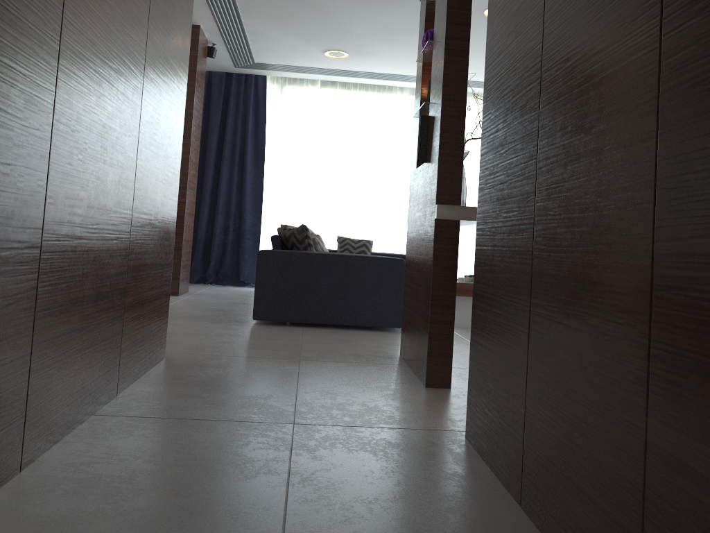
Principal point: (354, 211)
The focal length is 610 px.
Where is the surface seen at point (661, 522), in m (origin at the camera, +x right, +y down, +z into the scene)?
(0.43, 0.43, 0.85)

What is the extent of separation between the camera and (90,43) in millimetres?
1645

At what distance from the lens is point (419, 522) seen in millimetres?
1277

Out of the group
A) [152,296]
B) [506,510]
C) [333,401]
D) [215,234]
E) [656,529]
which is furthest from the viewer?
[215,234]

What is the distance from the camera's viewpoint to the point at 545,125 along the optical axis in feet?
4.57

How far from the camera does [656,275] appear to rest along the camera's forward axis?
908 mm

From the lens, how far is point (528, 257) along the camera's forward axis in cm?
144

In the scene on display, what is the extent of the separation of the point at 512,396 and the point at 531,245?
38cm

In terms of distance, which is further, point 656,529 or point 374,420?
point 374,420

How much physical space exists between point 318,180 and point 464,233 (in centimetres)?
191

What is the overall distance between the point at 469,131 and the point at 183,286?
396 centimetres

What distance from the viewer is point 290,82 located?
24.8 feet

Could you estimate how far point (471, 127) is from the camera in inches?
300

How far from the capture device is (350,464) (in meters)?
1.59

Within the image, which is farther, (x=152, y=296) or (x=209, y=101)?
(x=209, y=101)

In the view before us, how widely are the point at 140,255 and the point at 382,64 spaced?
16.0 feet

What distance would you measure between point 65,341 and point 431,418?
1.17m

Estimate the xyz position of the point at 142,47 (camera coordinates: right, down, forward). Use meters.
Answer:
(-0.73, -0.57, 2.12)

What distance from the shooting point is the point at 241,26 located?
5728 millimetres

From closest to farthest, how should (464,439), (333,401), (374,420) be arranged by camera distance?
(464,439) < (374,420) < (333,401)

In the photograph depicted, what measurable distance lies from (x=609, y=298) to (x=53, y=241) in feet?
4.12

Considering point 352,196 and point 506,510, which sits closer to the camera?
point 506,510

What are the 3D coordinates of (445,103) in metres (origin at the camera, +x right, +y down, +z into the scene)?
(0.38, -0.46, 2.60)
